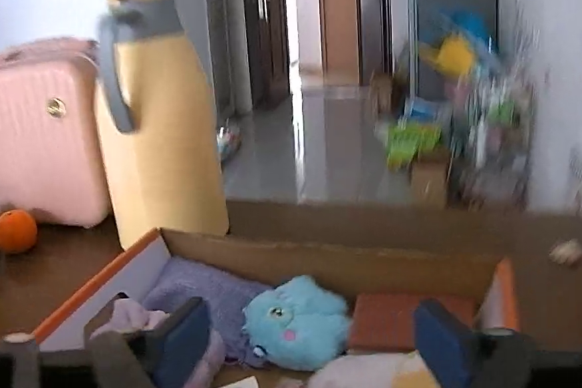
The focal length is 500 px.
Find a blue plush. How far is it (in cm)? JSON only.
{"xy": [296, 323], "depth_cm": 38.1}
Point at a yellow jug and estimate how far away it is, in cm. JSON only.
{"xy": [163, 117], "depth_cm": 50.3}
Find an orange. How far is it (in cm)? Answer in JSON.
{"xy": [14, 231], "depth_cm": 56.6}
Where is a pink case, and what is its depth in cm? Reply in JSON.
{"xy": [26, 137], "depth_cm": 58.2}
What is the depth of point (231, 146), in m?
3.25
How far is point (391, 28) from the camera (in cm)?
449.1
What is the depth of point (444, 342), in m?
0.11
